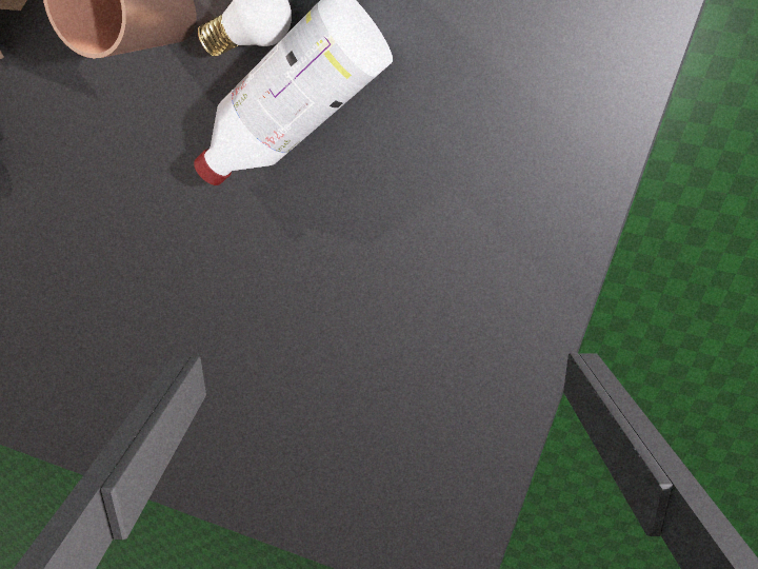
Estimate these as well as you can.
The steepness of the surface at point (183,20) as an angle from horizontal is 84°.
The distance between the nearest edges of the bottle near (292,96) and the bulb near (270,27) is 6 mm.
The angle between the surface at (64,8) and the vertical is 6°.
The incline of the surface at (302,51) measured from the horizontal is 16°.
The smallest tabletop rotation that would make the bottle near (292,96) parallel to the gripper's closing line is 37°.
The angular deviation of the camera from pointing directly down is 29°.
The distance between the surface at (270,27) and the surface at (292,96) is 60 mm.
